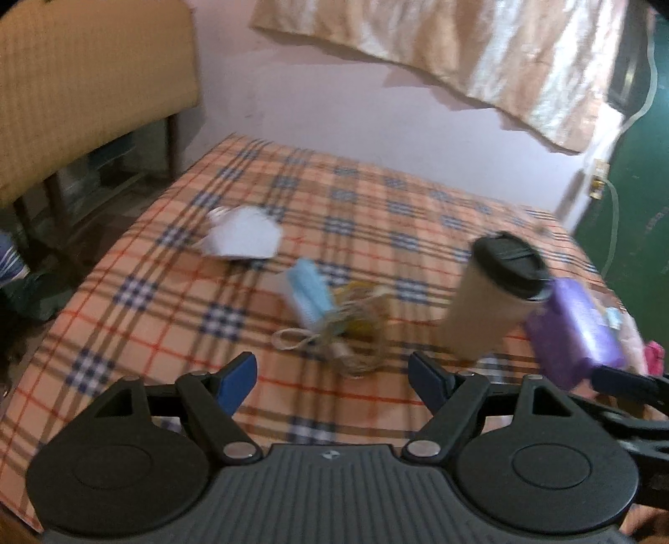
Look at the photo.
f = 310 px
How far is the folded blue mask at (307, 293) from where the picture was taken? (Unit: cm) 29.8
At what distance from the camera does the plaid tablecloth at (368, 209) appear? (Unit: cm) 48.6
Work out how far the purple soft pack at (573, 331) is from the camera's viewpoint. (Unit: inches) 10.6
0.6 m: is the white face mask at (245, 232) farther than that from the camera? No.
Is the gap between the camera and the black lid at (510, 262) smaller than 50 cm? Yes.
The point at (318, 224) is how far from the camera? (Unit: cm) 43.0
